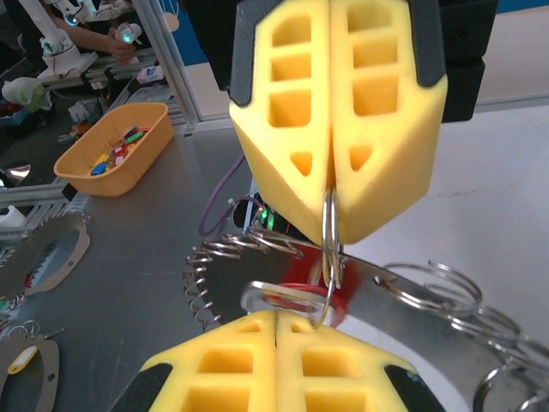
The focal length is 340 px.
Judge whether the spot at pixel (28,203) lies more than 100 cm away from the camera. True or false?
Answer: False.
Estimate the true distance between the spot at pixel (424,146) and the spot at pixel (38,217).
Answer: Approx. 76.8 cm.
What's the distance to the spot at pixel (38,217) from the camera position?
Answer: Approx. 65.9 cm.
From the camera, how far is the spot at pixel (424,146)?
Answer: Approx. 7.4 cm.
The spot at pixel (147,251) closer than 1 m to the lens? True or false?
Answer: True.
